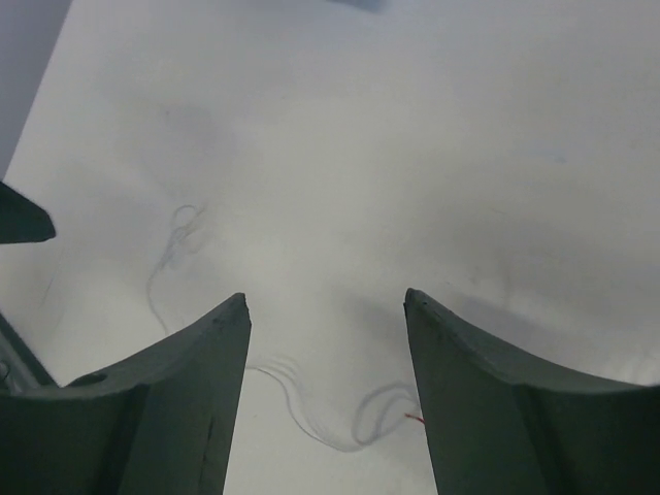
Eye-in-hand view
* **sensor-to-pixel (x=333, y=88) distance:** 267 millimeters
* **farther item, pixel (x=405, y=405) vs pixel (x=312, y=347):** pixel (x=312, y=347)
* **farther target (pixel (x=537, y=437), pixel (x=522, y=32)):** pixel (x=522, y=32)
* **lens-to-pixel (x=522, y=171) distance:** 198 millimeters
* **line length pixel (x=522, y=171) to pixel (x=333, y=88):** 135 millimeters
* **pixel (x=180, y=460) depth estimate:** 81 millimeters
